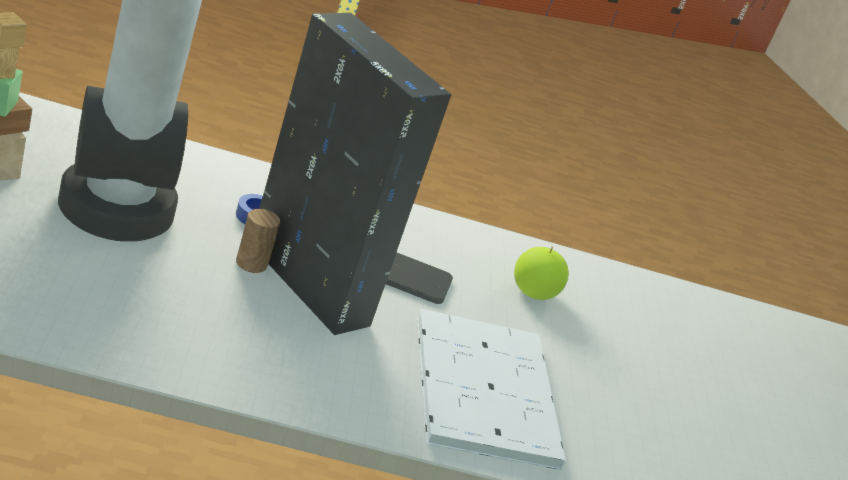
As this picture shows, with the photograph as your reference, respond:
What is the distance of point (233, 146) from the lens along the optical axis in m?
3.230

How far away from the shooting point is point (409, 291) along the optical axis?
1541 mm

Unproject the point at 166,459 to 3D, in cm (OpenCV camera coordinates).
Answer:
(-46.2, 39.4, 223.3)

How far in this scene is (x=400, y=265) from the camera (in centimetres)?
157.6

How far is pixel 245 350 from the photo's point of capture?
135.7cm

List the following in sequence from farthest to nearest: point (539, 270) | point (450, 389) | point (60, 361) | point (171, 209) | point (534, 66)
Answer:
1. point (534, 66)
2. point (539, 270)
3. point (171, 209)
4. point (450, 389)
5. point (60, 361)

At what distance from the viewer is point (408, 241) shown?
1646 mm

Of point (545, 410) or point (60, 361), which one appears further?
point (545, 410)

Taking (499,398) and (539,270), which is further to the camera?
(539,270)

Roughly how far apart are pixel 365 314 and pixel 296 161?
0.635 ft

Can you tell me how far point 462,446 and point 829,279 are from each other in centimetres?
256.3

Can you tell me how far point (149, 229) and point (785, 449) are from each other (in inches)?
31.74

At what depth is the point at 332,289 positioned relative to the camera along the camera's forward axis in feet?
4.644

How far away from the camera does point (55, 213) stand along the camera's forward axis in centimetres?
146.3

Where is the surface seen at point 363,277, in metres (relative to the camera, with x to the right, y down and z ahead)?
(-0.068, 0.042, 1.395)

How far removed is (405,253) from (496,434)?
353mm

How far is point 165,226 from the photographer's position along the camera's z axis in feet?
4.870
